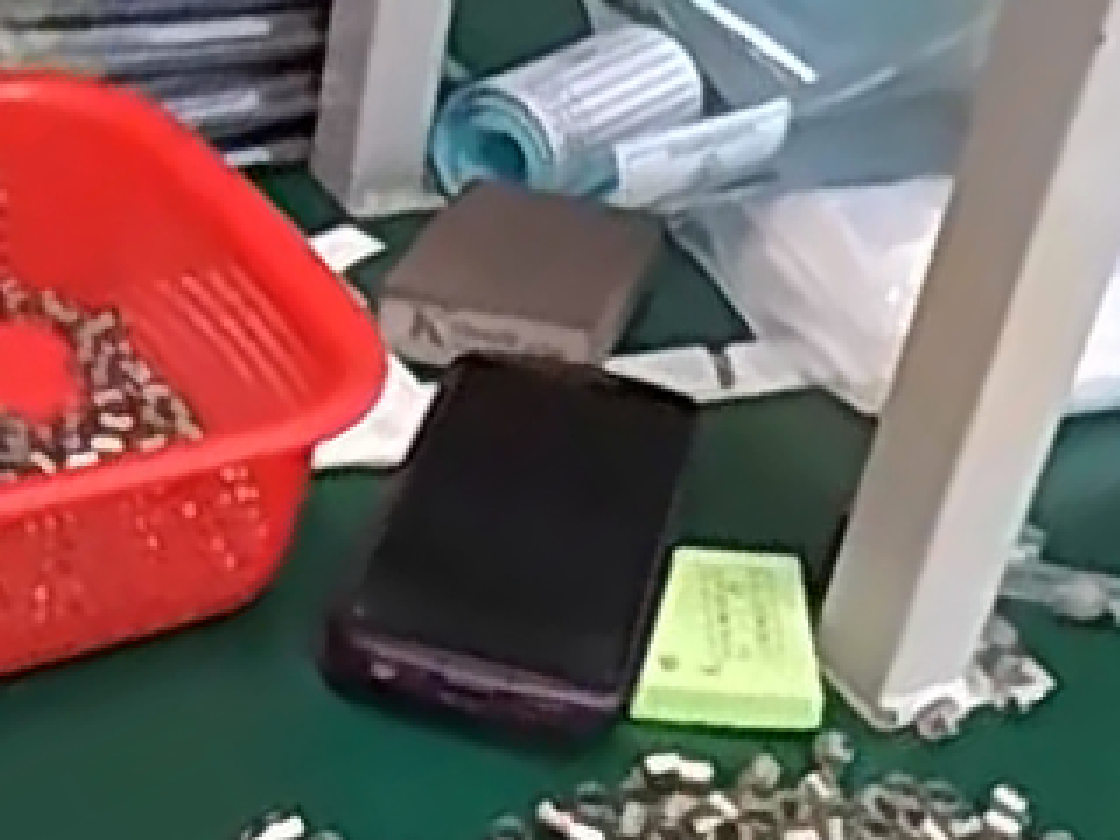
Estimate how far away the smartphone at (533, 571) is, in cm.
64.0
